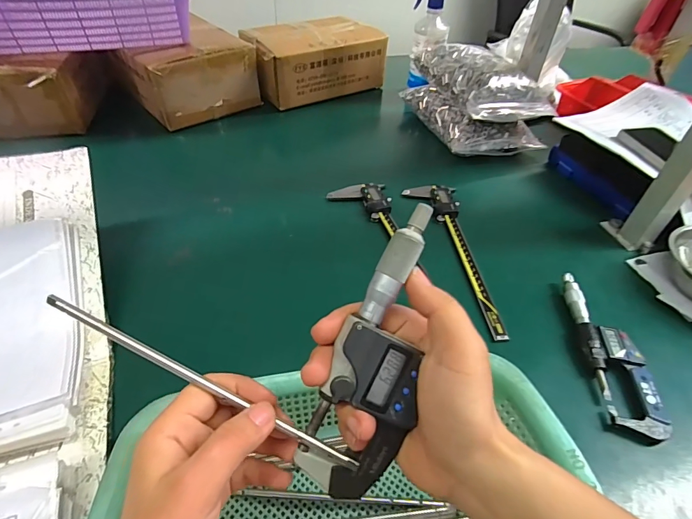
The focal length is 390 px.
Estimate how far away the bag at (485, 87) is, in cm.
69.0
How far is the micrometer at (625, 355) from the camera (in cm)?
39.7
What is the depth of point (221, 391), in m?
0.212
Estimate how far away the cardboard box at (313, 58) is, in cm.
82.7
